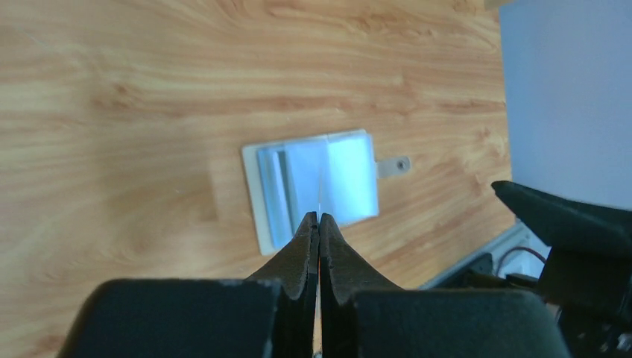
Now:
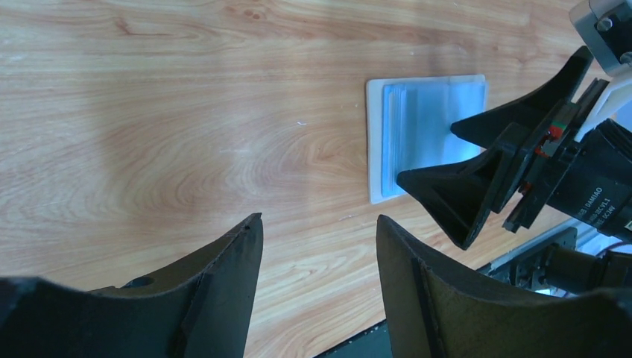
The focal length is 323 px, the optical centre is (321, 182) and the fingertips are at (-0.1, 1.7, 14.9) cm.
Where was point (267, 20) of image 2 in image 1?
[135, 107]
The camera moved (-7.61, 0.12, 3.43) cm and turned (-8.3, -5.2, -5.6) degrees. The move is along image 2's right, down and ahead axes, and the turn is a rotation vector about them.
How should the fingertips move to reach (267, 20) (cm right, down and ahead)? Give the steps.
Same point in image 1: (135, 107)
Lens distortion: small
With the camera's turn undone = (135, 107) rotated by (8.3, 5.2, 5.6) degrees = (175, 44)
Shift in x = 175 - 267 = -92 px
Pixels from centre = 175 - 321 = -146 px
Depth = (focal length * move right - pixels from centre * move ahead) / shift = (323 * (-7.61) - (-146) * 3.43) / (-92) = (-2458.03 - (-500.78)) / (-92) = -1957.25 / (-92) = 21.3 cm
Right of the camera = (x - centre x) * depth / focal length = (267 - 321) * 21.3 / 323 = -3.6 cm
Down from the camera = (y - centre y) * depth / focal length = (20 - 182) * 21.3 / 323 = -10.7 cm
Offset = (right, down, depth) - fingertips = (-3.6, -10.7, 21.3) - (-0.1, 1.7, 14.9) = (-3.5, -12.4, 6.4) cm
Between the fingers? no
